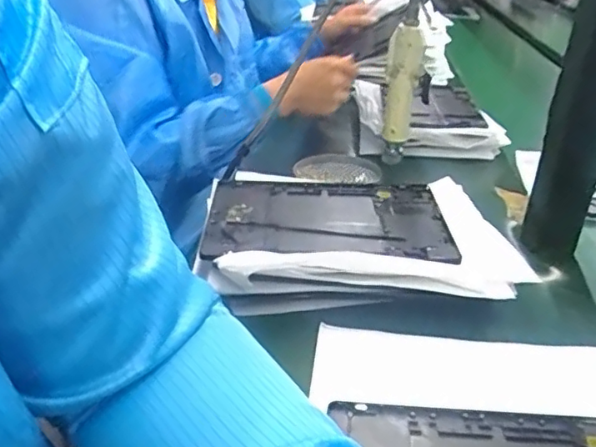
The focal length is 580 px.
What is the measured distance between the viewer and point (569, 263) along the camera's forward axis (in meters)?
0.57

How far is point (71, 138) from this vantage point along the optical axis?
0.27 meters

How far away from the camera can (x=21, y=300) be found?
279mm

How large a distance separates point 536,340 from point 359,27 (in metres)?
0.70

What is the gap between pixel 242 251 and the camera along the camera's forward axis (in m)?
0.51

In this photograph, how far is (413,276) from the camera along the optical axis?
491 mm

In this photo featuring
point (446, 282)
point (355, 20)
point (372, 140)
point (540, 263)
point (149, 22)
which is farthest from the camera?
point (355, 20)

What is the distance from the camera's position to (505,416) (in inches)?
15.64

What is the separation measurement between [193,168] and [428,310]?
37.7 centimetres

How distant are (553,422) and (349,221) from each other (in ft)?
0.88

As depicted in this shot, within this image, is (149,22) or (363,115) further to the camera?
(363,115)

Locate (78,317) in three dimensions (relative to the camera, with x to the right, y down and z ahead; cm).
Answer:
(-11.0, 4.7, 29.8)

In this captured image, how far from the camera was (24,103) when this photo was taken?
24.3 centimetres

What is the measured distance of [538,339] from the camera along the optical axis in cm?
47.6

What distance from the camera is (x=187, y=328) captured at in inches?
13.56

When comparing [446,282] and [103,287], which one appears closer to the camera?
[103,287]

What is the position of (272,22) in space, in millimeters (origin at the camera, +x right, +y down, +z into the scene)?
(-68, -559, 1612)

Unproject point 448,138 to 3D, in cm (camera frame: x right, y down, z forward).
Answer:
(21.8, -12.4, 83.1)

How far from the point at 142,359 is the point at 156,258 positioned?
5.6 centimetres

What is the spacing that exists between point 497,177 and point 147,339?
0.61 metres

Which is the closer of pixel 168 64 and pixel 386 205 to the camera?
pixel 386 205

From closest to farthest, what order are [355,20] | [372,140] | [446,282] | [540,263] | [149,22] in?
[446,282] < [540,263] < [149,22] < [372,140] < [355,20]
